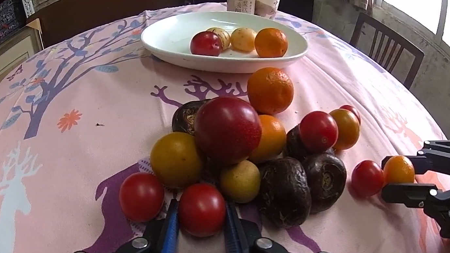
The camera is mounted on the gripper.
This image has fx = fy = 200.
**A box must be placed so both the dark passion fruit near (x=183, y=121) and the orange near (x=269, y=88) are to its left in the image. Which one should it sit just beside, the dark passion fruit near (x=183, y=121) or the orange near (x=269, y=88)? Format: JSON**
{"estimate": "the orange"}

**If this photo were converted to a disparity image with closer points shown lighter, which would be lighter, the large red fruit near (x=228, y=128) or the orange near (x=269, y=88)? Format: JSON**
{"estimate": "the large red fruit"}

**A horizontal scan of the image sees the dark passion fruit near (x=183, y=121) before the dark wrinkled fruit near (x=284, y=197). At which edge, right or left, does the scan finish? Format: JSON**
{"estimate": "right"}

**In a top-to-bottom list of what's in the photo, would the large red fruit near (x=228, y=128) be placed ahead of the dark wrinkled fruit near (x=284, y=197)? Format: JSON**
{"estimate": "yes"}

